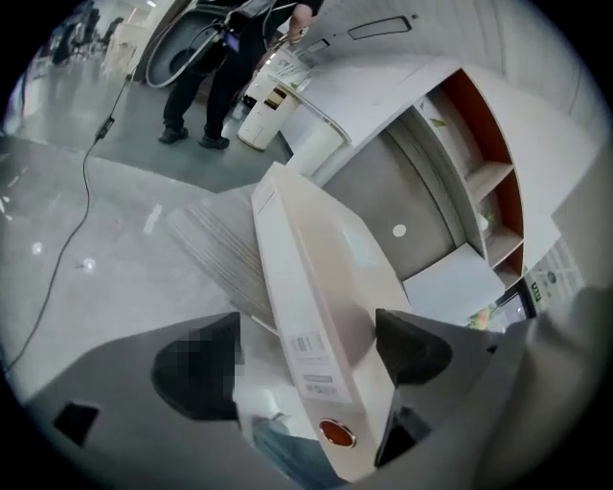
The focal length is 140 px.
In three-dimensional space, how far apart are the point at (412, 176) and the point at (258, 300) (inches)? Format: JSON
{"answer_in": 20.8}
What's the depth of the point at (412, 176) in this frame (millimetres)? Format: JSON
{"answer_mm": 381}
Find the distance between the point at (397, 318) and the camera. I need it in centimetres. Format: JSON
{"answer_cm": 6.1}
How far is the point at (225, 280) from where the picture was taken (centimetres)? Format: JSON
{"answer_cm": 10.0}
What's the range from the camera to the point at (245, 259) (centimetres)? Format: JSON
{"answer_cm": 12.2}
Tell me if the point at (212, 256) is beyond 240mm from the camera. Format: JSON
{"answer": false}
